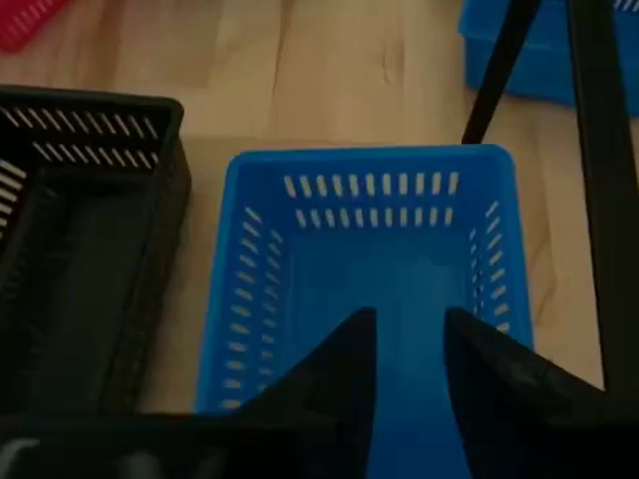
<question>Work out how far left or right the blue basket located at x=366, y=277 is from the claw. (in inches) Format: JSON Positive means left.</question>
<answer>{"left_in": 0.6}</answer>
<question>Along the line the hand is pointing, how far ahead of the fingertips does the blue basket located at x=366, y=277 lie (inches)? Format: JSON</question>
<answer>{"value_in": 4.8}</answer>
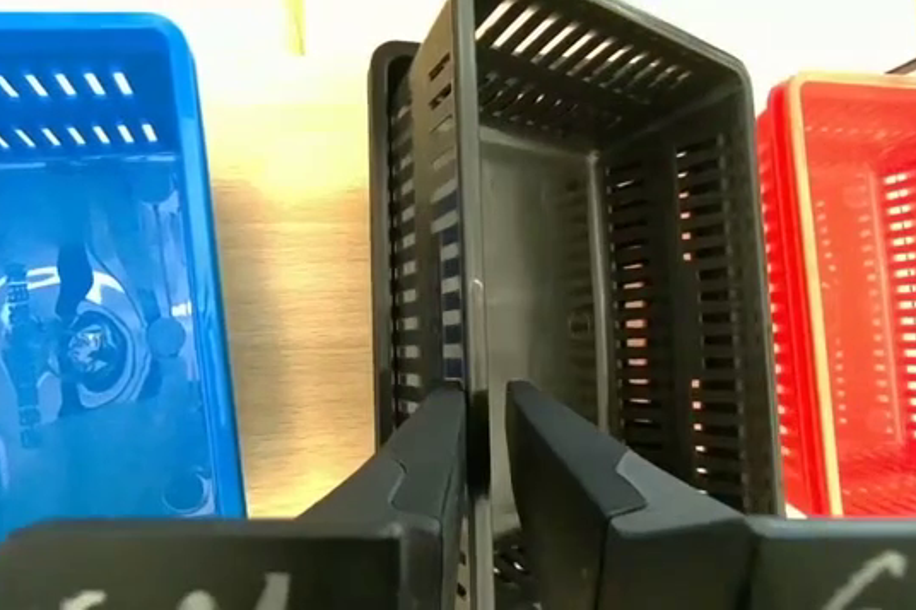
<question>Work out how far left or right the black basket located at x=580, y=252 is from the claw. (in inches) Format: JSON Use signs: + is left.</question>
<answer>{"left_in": -1.7}</answer>
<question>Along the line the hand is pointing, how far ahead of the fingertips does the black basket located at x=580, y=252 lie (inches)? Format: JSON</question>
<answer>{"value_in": 4.4}</answer>
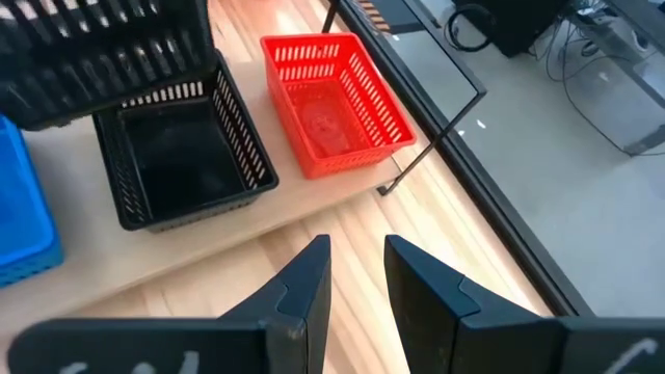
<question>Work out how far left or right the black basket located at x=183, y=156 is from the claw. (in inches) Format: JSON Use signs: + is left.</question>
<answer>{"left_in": 5.8}</answer>
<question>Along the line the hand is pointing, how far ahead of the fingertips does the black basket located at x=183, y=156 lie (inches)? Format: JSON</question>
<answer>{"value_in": 8.2}</answer>
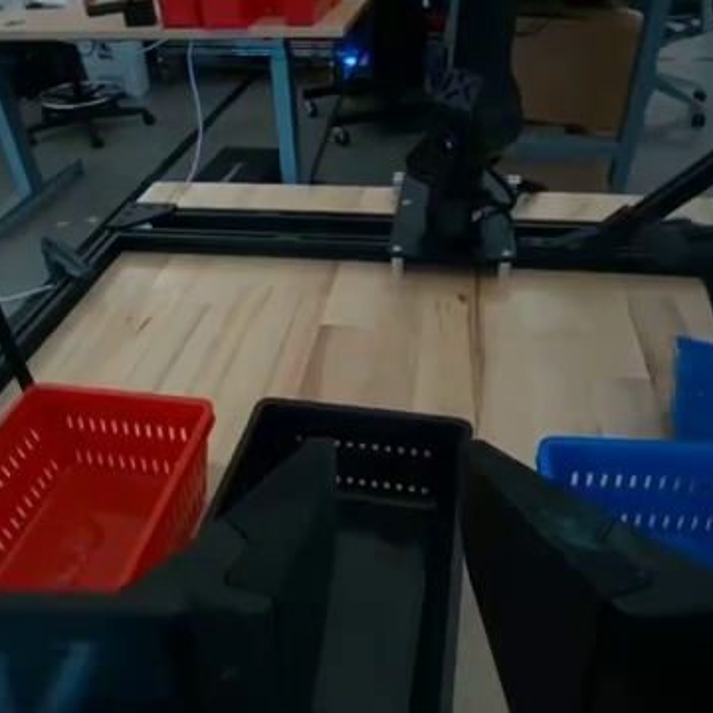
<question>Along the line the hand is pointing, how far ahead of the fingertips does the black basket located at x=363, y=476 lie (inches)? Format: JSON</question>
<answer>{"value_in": 8.8}</answer>
